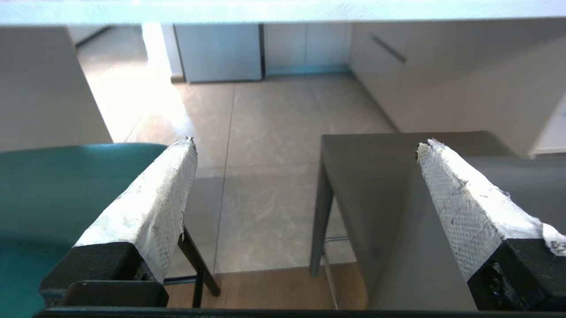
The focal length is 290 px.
Estimate, in the real 3D scene, the distance from the spot at (529, 283) to the spot at (244, 294). Roughly is fine. Reply in plain English.
Answer: Taking depth into account, the spot at (529, 283) and the spot at (244, 294) are 3 ft apart.
Which one is more in the foreground, the spot at (244, 294) or the spot at (293, 227)? Reply in plain English.
Answer: Out of the spot at (244, 294) and the spot at (293, 227), closest to the camera is the spot at (244, 294).
What's the distance between the spot at (293, 227) and the spot at (143, 121)? Roughly is fine. Reply in plain English.
Answer: As the crow flies, the spot at (293, 227) to the spot at (143, 121) is 4 ft.
Can you tell how far the spot at (265, 125) is from the camera? Roughly is fine. Reply in plain English.
Answer: The spot at (265, 125) has a depth from the camera of 6 ft.
Under 10 ft from the camera, the spot at (143, 121)? True or false?
Answer: True.
